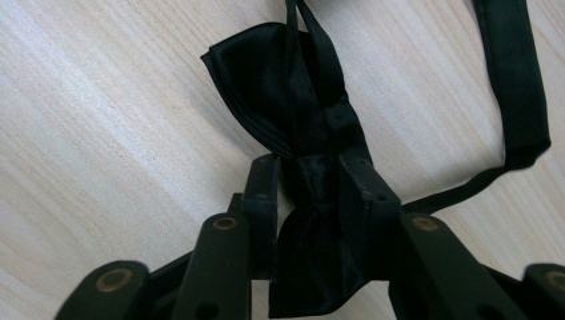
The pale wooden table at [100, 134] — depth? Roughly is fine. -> 0.10 m.
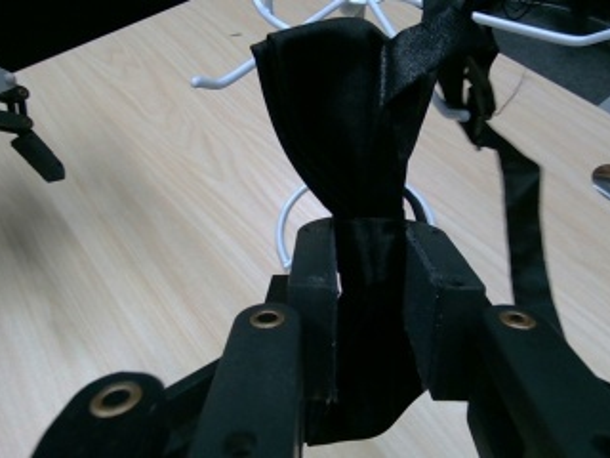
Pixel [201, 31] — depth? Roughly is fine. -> 0.53 m.
